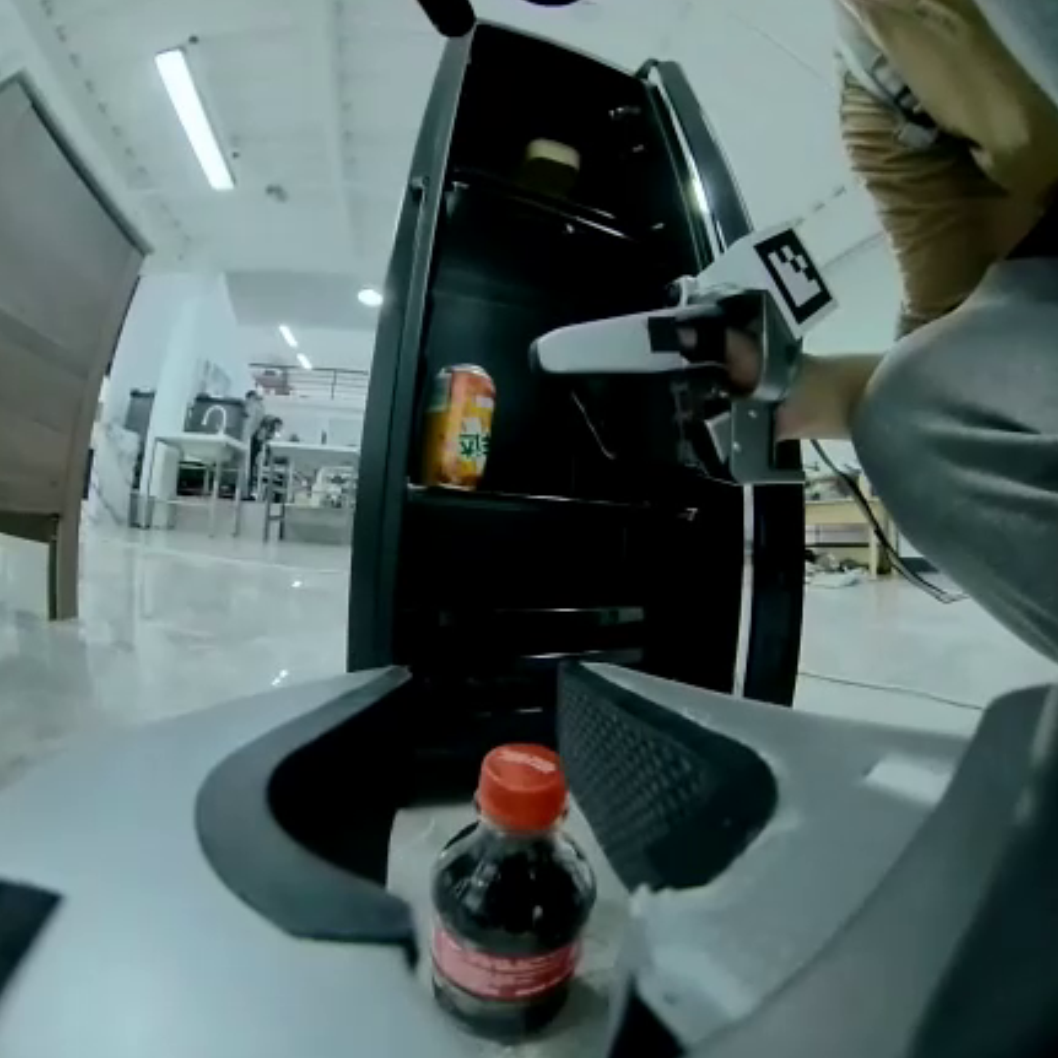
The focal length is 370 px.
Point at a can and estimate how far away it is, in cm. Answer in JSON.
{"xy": [460, 425], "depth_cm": 32.1}
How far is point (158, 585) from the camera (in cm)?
82.5
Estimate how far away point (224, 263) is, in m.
3.08
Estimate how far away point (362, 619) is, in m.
0.26
